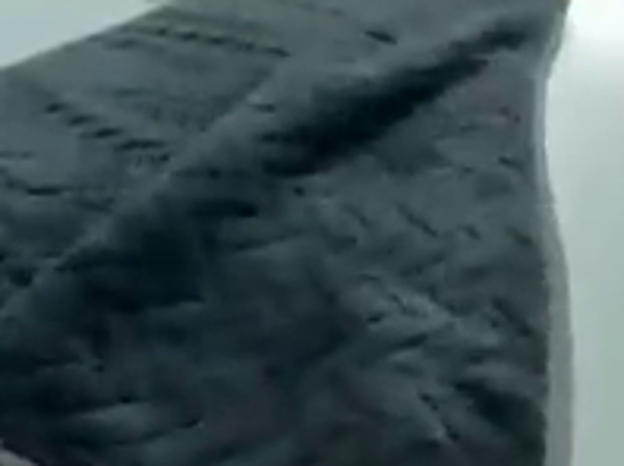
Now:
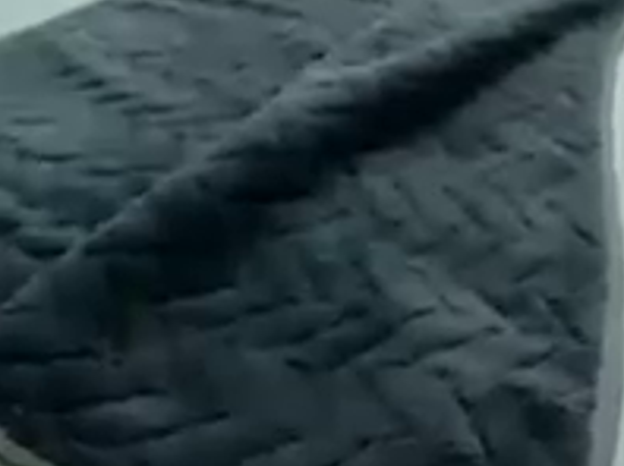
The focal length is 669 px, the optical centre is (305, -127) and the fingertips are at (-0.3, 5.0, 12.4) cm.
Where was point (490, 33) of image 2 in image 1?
[419, 62]
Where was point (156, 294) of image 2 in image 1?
[133, 305]
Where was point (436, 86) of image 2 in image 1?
[374, 111]
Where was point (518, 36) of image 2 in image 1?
[446, 64]
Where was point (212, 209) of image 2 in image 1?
[175, 223]
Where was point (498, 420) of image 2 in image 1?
[458, 408]
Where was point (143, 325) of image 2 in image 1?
[122, 336]
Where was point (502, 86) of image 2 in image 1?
[437, 109]
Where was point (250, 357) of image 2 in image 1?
[223, 363]
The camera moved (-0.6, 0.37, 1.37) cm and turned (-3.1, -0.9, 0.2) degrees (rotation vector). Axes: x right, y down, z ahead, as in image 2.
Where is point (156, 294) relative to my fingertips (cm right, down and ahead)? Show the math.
In image 1: (133, 305)
Lens distortion: too large to triangulate
Depth by eye ≈ 16.1 cm
Right of the camera ≈ -4.3 cm
Down from the camera ≈ 12.1 cm
Offset = (right, down, depth) - fingertips = (-4.3, 12.1, 16.1) - (-0.3, 5.0, 12.4) = (-4.0, 7.1, 3.7) cm
Between the fingers? no
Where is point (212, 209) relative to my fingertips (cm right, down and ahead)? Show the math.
In image 1: (175, 223)
Lens distortion: too large to triangulate
Depth by eye ≈ 19.8 cm
Right of the camera ≈ -3.0 cm
Down from the camera ≈ 11.0 cm
Offset = (right, down, depth) - fingertips = (-3.0, 11.0, 19.8) - (-0.3, 5.0, 12.4) = (-2.7, 6.0, 7.4) cm
Between the fingers? no
